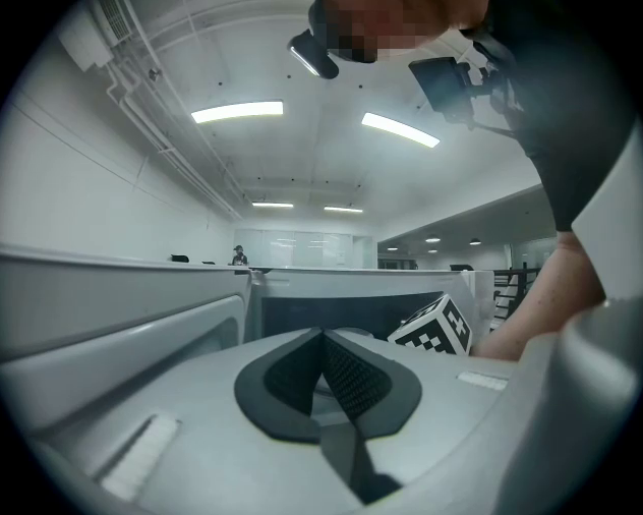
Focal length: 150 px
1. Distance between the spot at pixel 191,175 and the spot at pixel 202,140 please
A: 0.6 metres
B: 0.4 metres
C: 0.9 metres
C
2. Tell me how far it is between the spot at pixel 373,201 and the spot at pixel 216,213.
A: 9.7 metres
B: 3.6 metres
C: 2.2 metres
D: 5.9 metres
D
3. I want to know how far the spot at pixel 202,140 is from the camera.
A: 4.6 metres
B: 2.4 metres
B
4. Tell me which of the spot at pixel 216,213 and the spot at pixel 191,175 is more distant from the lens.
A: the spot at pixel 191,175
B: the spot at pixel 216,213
B
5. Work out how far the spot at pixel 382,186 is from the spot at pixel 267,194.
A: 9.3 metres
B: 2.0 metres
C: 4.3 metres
C
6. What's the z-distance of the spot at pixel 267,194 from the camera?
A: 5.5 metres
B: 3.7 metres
A
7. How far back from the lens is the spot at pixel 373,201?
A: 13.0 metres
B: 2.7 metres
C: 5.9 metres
C
